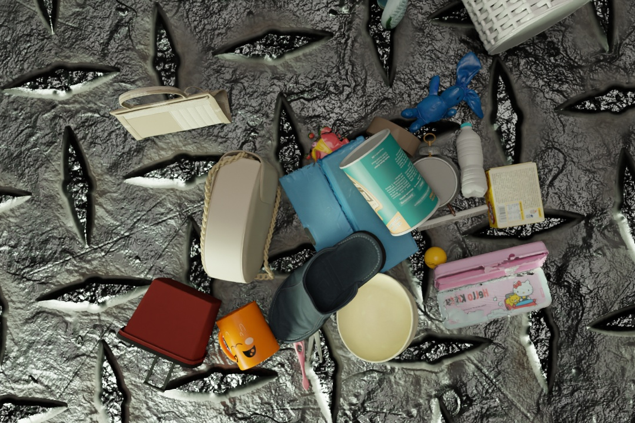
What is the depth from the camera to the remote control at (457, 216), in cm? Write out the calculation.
Opposite edges: (418, 227), (488, 207)
Physical size across the line of sight ≈ 13.0 cm
Size in the image = sqrt((488 - 418)^2 + (227 - 207)^2) = 73 px
Focal length ≈ 540 px
Depth = focal length * physical size / size in the image = 540 * 13.0 / 73 = 96.2 cm
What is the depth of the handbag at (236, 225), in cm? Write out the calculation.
Opposite edges: (246, 151), (234, 282)
Physical size across the line of sight ≈ 21.7 cm
Size in the image = sqrt((246 - 234)^2 + (282 - 151)^2) = 132 px
Depth = focal length * physical size / size in the image = 540 * 21.7 / 132 = 88.8 cm
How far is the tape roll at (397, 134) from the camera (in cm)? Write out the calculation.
Opposite edges: (370, 122), (418, 147)
Physical size across the line of sight ≈ 9.4 cm
Size in the image = sqrt((418 - 370)^2 + (147 - 122)^2) = 54 px
Depth = focal length * physical size / size in the image = 540 * 9.4 / 54 = 94.0 cm
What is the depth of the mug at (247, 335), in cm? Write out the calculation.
Opposite edges: (230, 312), (258, 364)
Physical size across the line of sight ≈ 10.6 cm
Size in the image = sqrt((258 - 230)^2 + (364 - 312)^2) = 59 px
Depth = focal length * physical size / size in the image = 540 * 10.6 / 59 = 97.0 cm
